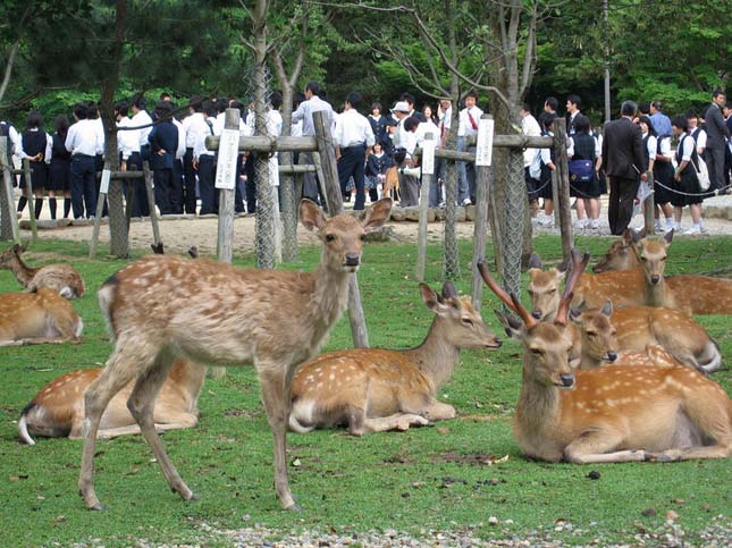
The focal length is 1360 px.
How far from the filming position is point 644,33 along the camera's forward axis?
17422 mm

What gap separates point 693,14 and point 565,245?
7661 millimetres

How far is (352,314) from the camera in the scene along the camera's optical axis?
9.89m

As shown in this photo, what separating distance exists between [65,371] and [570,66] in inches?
1065

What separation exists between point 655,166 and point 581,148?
3.96 feet

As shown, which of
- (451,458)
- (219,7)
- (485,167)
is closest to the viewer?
(451,458)

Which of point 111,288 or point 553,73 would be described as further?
point 553,73

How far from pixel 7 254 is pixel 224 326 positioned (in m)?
9.66

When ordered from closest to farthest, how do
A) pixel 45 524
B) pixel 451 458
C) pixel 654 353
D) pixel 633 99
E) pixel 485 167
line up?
1. pixel 45 524
2. pixel 451 458
3. pixel 654 353
4. pixel 485 167
5. pixel 633 99

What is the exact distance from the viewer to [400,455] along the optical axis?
760cm

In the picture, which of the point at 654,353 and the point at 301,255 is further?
the point at 301,255

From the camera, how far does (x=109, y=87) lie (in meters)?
17.3

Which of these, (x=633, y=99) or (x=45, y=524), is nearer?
(x=45, y=524)

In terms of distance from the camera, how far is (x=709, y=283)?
1251 cm

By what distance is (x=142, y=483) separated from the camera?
698 centimetres

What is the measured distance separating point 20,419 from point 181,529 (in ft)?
7.84

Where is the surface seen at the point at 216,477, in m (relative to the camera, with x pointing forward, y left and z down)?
(7.10, 0.78, 1.06)

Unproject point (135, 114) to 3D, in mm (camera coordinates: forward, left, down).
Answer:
(23000, 3888, -2700)

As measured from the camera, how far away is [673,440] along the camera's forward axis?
739cm

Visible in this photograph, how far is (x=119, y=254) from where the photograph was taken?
17.9m

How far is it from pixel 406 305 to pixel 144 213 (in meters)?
11.6

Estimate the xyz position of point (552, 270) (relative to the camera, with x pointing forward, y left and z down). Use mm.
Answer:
(10633, -1452, -27)

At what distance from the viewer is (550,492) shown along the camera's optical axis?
258 inches
